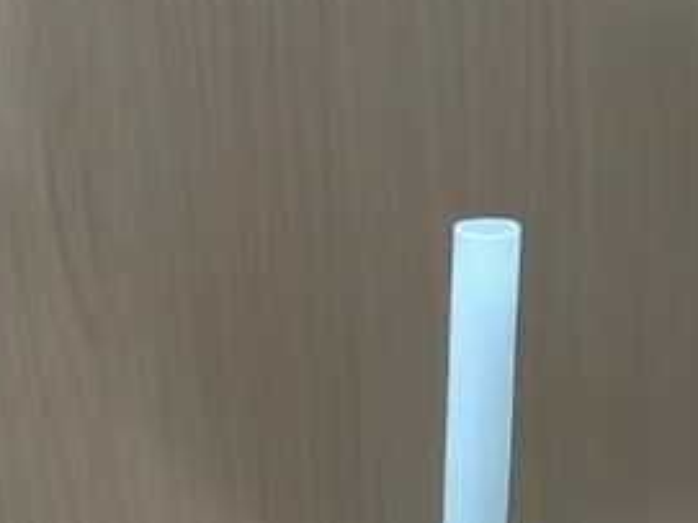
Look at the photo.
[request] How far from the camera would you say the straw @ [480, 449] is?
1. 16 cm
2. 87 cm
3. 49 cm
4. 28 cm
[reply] 1
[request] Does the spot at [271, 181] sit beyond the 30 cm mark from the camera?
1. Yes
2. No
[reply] 1
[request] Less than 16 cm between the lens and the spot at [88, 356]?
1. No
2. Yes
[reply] 1
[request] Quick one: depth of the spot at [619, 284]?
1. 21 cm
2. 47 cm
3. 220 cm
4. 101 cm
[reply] 2
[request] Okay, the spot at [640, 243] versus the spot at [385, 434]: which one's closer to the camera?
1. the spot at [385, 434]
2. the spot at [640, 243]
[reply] 1
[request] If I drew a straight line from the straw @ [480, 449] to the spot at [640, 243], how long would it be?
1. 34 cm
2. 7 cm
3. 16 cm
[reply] 1
